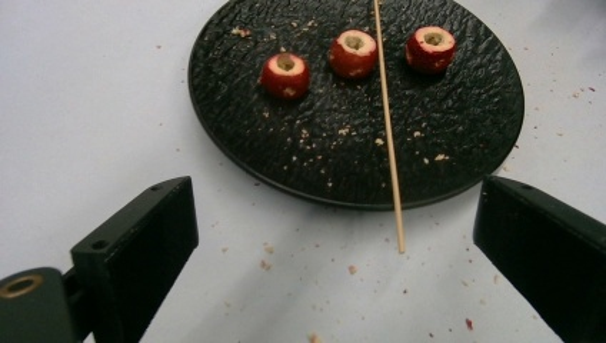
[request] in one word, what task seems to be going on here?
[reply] skewering
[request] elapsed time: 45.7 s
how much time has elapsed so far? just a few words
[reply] 45.7 seconds
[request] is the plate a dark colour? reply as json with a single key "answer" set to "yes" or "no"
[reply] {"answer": "yes"}
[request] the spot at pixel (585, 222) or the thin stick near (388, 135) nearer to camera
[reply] The spot at pixel (585, 222) is closest.
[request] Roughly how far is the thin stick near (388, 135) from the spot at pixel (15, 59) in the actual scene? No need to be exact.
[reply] Close to 263 millimetres.
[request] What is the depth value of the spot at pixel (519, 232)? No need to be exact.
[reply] I'd say 79 millimetres.
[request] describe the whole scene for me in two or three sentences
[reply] a dark, textured round plate sits on a white surface, holding three small red pieces with pale, hollowed tops and a thin wooden stick that hangs over the edge. crumbs are scattered on the plate and the surface around it. two black gripper fingers reach in from the left and right sides.
